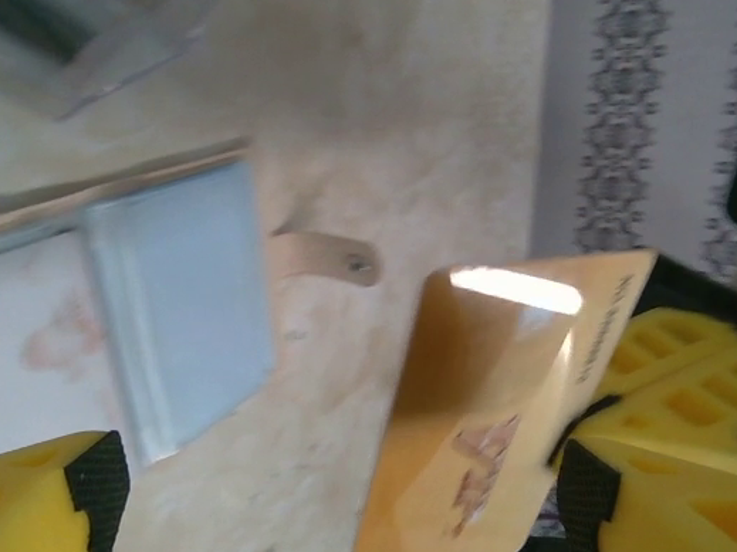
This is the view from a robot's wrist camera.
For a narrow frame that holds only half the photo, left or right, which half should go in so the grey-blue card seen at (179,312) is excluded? right
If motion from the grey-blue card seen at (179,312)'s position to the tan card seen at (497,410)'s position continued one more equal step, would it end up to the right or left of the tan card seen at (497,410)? right
